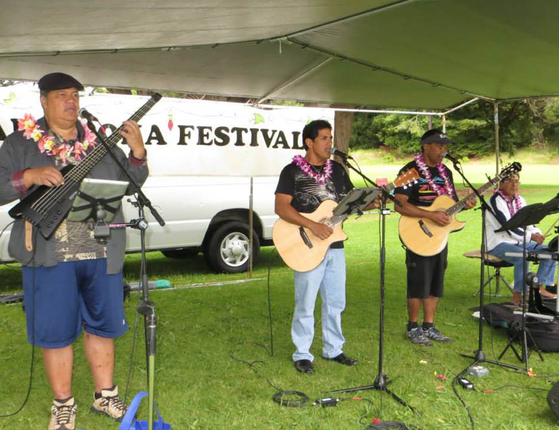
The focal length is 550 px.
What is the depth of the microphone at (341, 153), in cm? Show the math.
Edge pixels: (331, 150), (353, 159)
True size across the line of sight ≈ 15.9 cm
Apparent size = √((353 − 331)² + (159 − 150)²) = 24 px
Distance = focal length × true size / apparent size = 550 × 15.9 / 24 = 364.4 cm
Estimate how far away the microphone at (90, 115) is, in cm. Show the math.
Edge pixels: (80, 108), (99, 122)
True size across the line of sight ≈ 11.4 cm
Apparent size = √((99 − 80)² + (122 − 108)²) = 24 px
Distance = focal length × true size / apparent size = 550 × 11.4 / 24 = 261.2 cm
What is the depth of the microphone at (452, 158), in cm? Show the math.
Edge pixels: (445, 154), (460, 163)
True size across the line of sight ≈ 14.9 cm
Apparent size = √((460 − 445)² + (163 − 154)²) = 17 px
Distance = focal length × true size / apparent size = 550 × 14.9 / 17 = 482.1 cm
